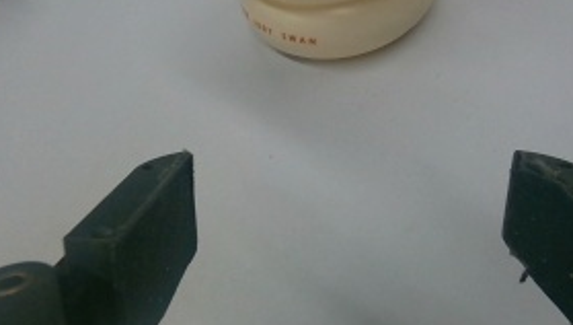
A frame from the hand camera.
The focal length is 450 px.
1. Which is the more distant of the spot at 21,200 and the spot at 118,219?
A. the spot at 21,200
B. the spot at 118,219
A.
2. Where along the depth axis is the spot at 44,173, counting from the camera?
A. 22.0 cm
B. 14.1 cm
A.
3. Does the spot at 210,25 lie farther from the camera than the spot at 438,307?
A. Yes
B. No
A.
